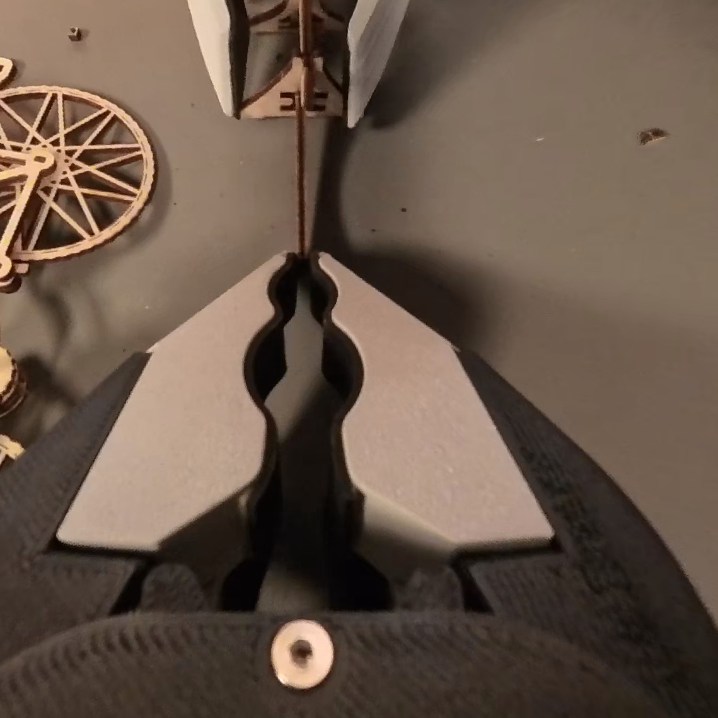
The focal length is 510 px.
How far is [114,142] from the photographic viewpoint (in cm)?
15.5

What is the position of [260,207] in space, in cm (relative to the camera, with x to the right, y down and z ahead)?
(-3.2, -4.8, 15.4)

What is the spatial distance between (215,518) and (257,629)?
17 mm

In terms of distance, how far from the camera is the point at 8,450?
0.12m

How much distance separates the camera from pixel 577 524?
0.07 m

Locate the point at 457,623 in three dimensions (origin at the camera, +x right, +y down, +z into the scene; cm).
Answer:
(1.0, 2.7, 5.7)

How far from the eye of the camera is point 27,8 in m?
0.16

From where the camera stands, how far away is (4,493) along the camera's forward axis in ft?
0.22

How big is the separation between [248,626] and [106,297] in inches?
4.79

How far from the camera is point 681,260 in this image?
158mm

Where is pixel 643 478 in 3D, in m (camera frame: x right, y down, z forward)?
(0.073, 0.030, 0.146)

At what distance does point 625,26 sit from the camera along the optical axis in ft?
0.57

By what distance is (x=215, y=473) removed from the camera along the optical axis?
2.88 inches

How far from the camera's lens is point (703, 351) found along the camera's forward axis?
0.15 metres
